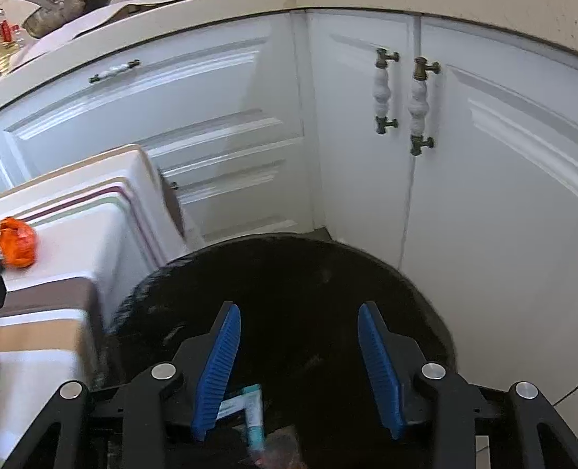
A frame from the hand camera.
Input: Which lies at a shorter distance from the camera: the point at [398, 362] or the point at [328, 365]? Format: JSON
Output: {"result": "point at [398, 362]"}
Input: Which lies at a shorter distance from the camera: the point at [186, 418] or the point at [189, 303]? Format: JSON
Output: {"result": "point at [186, 418]"}
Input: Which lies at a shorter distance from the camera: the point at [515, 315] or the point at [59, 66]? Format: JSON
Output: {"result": "point at [515, 315]"}
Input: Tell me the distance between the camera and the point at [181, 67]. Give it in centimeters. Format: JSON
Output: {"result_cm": 59.6}
